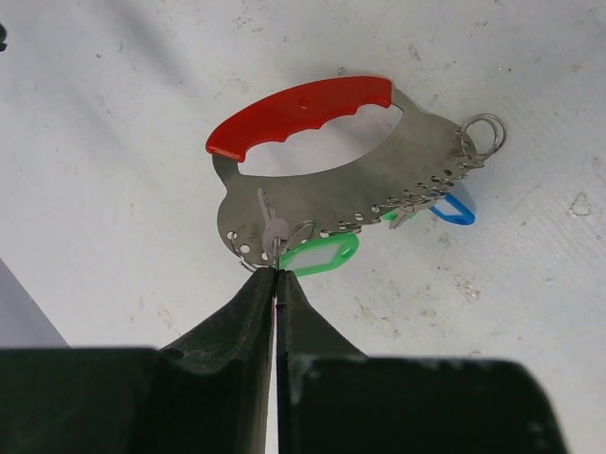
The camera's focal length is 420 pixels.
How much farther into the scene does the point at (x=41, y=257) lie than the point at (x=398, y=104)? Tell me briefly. 24.9 cm.
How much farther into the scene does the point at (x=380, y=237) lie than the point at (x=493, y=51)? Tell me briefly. 6.5 cm.
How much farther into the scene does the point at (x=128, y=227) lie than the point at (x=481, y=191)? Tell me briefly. 15.6 cm.
